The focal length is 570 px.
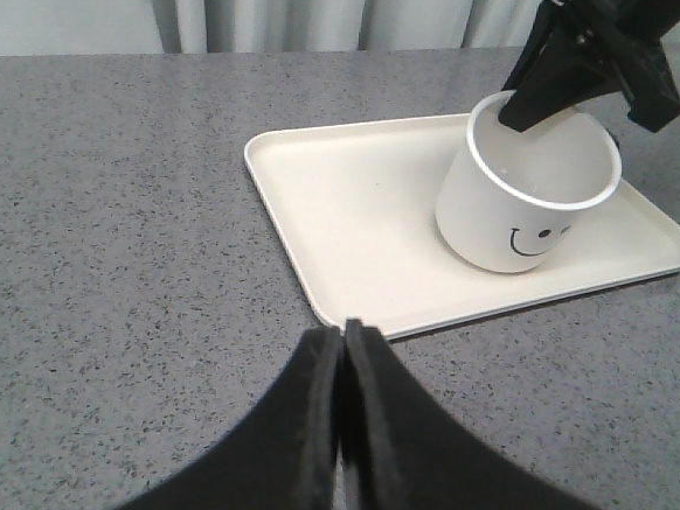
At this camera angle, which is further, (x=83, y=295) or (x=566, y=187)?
(x=566, y=187)

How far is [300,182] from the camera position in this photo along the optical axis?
43.4 centimetres

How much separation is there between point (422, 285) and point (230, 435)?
0.30m

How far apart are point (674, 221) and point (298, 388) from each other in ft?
1.55

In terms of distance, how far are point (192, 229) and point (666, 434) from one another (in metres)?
0.30

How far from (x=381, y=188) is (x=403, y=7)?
31.1cm

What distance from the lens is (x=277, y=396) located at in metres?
0.09

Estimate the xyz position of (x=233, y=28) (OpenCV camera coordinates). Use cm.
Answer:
(-11.3, -23.9, 59.8)

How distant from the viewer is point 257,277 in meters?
0.36

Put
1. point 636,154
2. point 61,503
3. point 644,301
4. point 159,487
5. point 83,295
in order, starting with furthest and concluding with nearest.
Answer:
point 636,154 > point 644,301 > point 83,295 > point 61,503 > point 159,487

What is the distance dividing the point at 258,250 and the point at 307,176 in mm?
91

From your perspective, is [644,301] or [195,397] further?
[644,301]

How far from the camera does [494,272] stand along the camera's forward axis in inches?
15.19

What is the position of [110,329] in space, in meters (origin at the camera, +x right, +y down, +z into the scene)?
(-0.124, 0.040, 0.314)

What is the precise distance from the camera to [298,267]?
34.8cm

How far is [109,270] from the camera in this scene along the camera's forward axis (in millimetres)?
345

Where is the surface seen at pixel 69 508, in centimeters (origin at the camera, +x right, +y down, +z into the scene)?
(-11.3, 10.6, 24.6)

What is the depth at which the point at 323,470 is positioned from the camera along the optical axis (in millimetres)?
74

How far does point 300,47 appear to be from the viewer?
64.2 cm

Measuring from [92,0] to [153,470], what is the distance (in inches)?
16.93

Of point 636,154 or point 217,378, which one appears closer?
point 217,378

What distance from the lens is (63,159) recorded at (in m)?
0.42

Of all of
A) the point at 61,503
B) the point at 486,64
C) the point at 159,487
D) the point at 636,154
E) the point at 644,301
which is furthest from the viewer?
the point at 486,64
